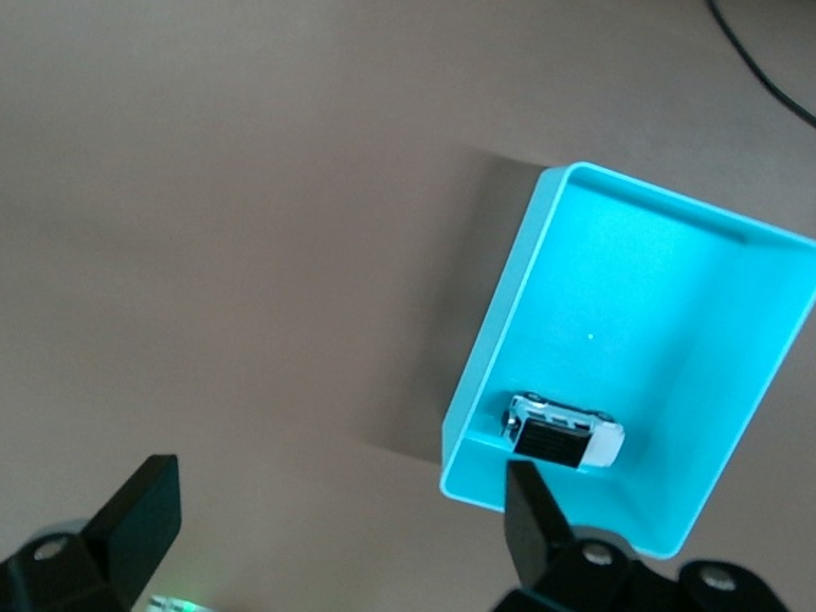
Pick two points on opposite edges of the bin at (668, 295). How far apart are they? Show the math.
Actual size ≈ 25.0 cm
Edges: (487, 312), (752, 416)
Apparent size = √((752 − 487)² + (416 − 312)²) = 285 px
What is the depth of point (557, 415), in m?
0.563
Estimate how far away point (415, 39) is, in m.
0.510
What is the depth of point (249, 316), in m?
0.575
